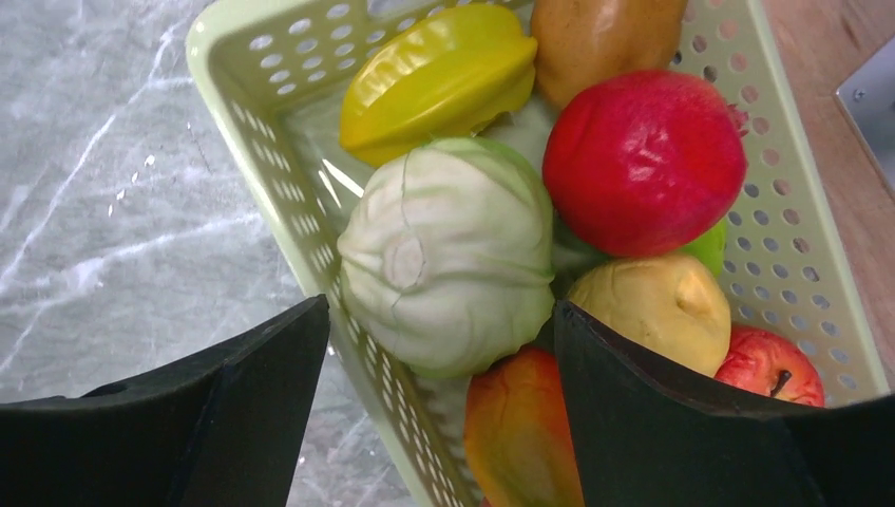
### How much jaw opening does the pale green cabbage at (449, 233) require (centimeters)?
About 8 cm across.

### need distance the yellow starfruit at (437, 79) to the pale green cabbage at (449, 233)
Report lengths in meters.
It's about 0.08 m.

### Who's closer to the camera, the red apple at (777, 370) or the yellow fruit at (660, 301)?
That's the yellow fruit.

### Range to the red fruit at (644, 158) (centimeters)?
Roughly 16 cm from the viewpoint.

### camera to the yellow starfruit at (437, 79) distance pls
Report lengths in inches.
7 in or so.

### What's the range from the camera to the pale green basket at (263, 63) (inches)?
Maybe 7 in.

